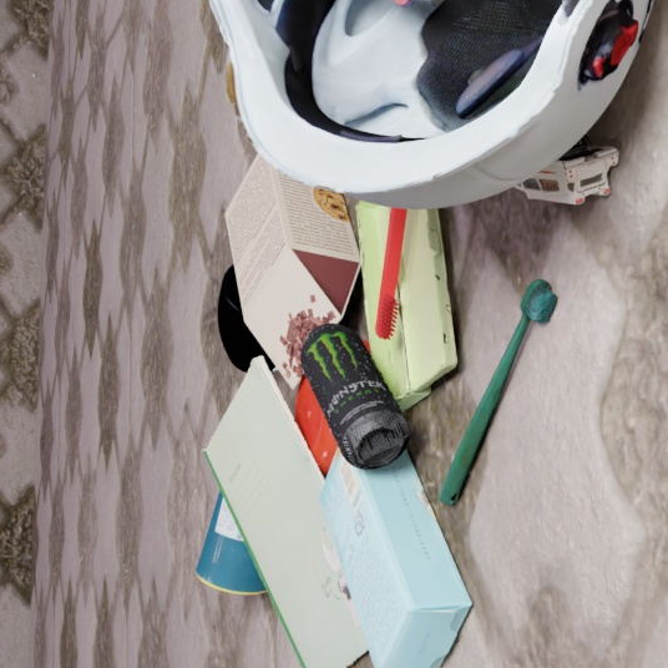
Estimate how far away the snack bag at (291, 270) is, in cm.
100.5
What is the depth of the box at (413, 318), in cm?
87.4
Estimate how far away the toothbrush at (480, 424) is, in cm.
75.0
